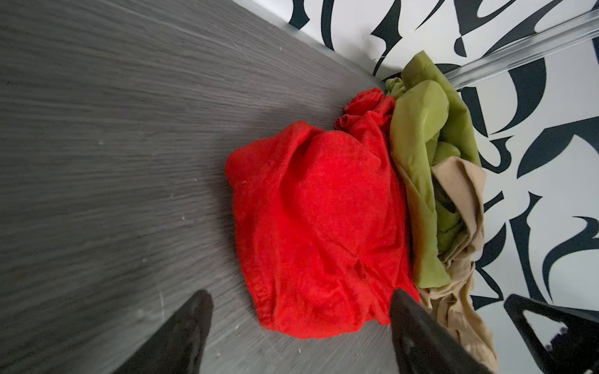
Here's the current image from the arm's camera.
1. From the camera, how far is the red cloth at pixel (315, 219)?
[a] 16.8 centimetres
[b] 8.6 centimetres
[a] 16.8 centimetres
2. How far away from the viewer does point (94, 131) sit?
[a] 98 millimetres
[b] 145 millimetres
[a] 98 millimetres
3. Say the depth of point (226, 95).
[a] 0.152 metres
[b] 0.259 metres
[a] 0.152 metres
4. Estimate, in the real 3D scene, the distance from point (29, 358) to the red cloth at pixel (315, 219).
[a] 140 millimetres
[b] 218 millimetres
[a] 140 millimetres
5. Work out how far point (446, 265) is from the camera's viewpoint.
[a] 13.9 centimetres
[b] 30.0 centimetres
[b] 30.0 centimetres
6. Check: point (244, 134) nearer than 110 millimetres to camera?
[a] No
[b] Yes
[a] No
